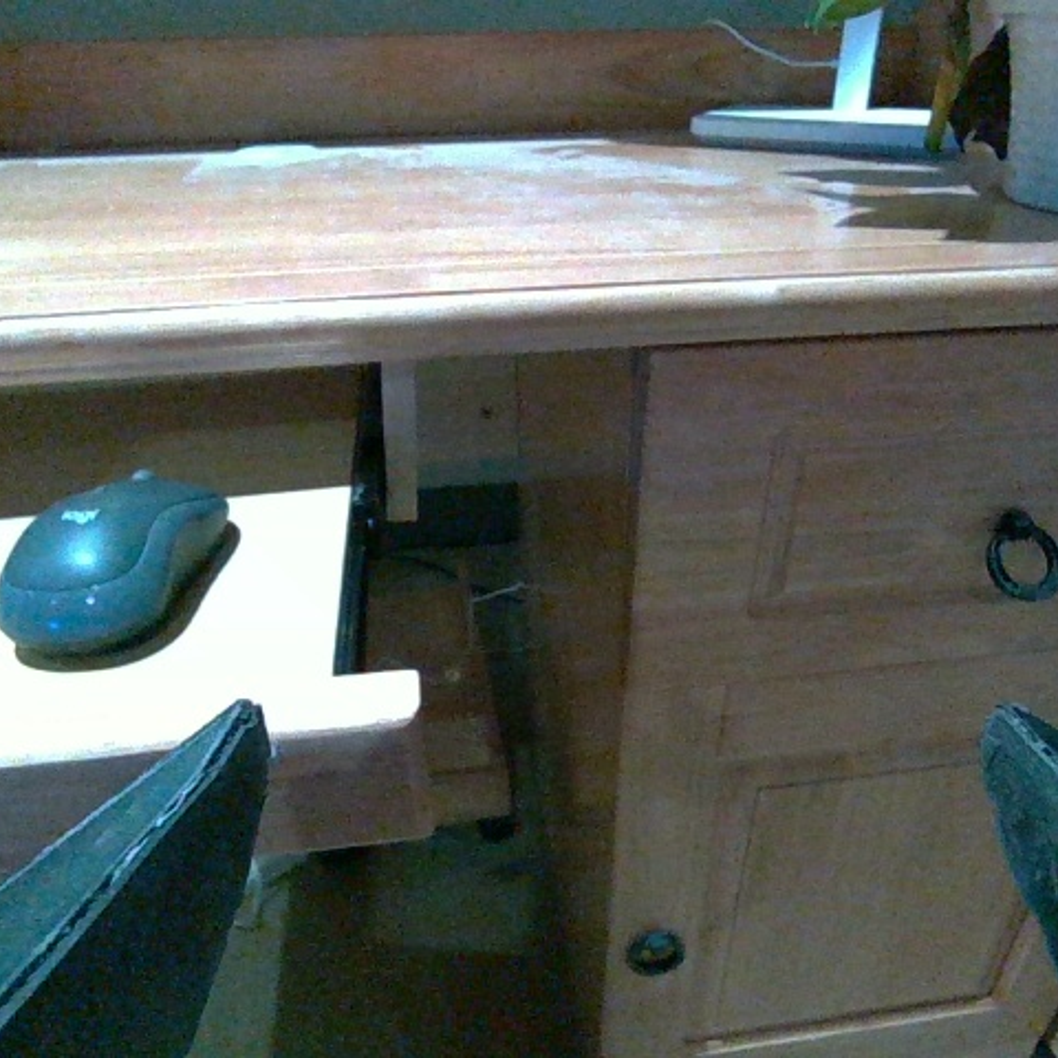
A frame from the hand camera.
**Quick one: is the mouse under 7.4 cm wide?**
yep

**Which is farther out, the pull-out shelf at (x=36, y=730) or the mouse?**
the mouse

